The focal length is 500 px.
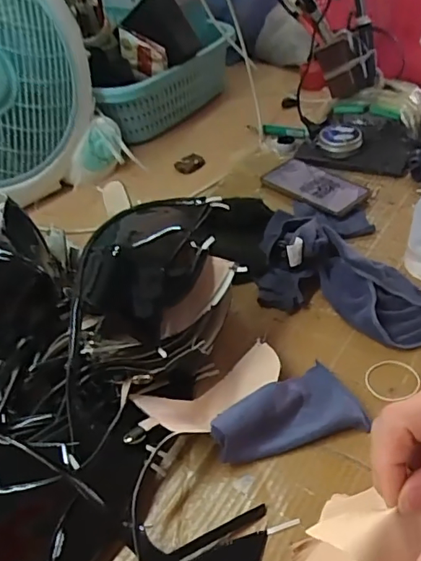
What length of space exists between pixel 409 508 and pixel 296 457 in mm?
242

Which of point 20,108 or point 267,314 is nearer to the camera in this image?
point 267,314

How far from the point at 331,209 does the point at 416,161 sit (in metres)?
0.15

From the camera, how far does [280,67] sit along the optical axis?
1.21m

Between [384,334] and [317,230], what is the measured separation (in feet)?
0.50

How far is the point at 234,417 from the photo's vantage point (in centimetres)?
45.0

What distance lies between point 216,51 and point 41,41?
0.33m

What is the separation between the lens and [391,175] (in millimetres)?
767

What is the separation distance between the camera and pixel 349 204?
0.71 m

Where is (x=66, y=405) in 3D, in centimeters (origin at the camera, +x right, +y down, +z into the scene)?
(-12.0, 11.3, 45.8)

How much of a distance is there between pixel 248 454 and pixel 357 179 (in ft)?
1.62

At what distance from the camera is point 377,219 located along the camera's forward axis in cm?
68.9

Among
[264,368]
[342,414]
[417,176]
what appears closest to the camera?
[342,414]

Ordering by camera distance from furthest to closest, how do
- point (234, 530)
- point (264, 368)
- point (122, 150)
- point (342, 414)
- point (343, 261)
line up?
1. point (122, 150)
2. point (343, 261)
3. point (264, 368)
4. point (342, 414)
5. point (234, 530)

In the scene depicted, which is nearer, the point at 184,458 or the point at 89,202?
the point at 184,458

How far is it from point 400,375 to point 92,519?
0.32 meters

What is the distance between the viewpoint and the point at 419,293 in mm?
562

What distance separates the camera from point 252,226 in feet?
2.27

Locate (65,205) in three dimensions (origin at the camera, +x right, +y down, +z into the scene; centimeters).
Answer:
(-21.3, -10.7, 88.1)

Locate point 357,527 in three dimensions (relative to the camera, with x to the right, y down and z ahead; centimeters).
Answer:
(6.8, 11.6, 20.9)

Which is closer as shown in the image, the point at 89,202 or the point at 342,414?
the point at 342,414

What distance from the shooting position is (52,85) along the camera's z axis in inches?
31.74

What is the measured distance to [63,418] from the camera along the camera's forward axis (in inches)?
17.81
